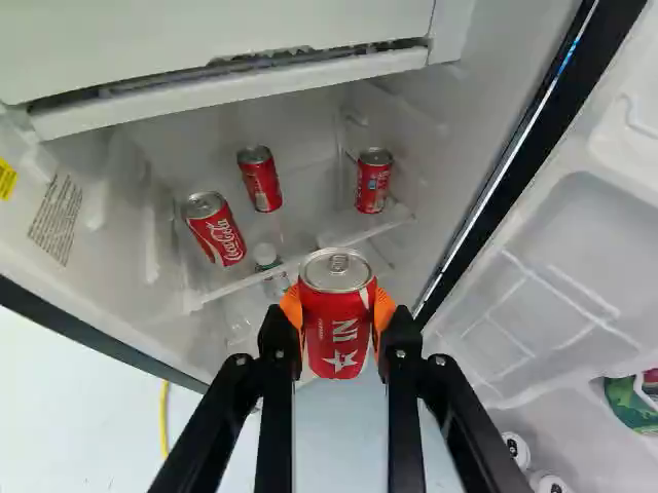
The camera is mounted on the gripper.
* **the red aluminium drink can at <207, 211>-the fridge at <512, 236> closer to camera:** The fridge.
* **the red aluminium drink can at <207, 211> major axis length:** 10.7 cm.
* **the red aluminium drink can at <207, 211> width across:** 5.1 cm.
